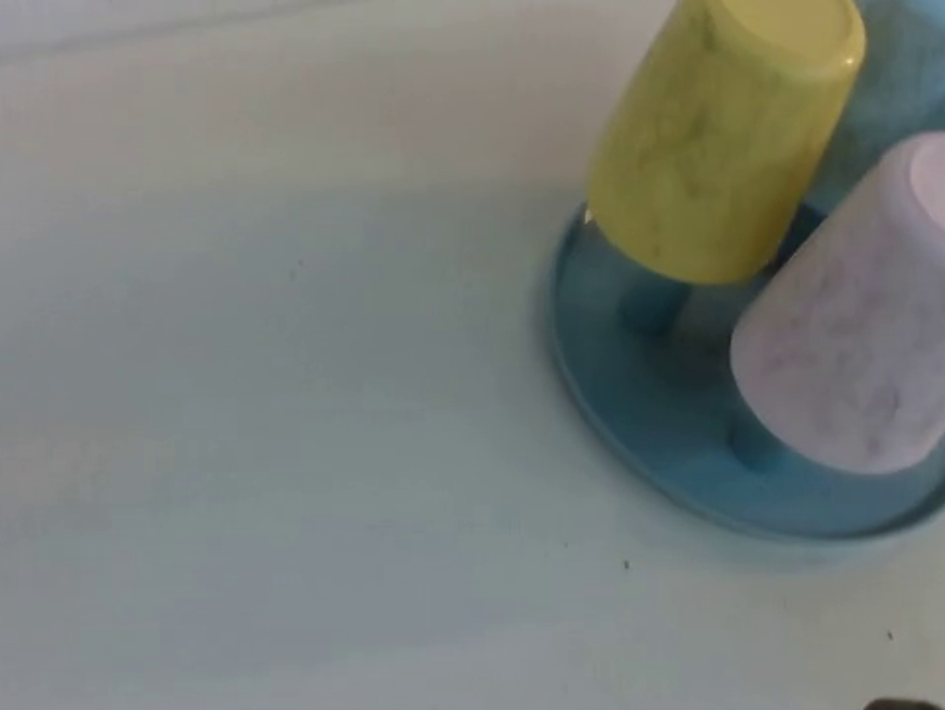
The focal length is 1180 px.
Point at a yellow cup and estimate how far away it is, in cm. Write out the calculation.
Location: (722, 122)
Endpoints: (632, 78), (816, 166)
Size in the image = sqrt((816 - 632)^2 + (166 - 78)^2) = 204 px
Real size ≈ 6.7 cm
Distance from the camera = focal length * real size / size in the image = 1180 * 6.7 / 204 = 38.8 cm
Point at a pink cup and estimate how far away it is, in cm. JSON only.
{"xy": [889, 319], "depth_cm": 34.5}
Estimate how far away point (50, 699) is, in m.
0.36
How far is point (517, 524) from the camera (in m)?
0.42
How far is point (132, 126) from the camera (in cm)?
48.6
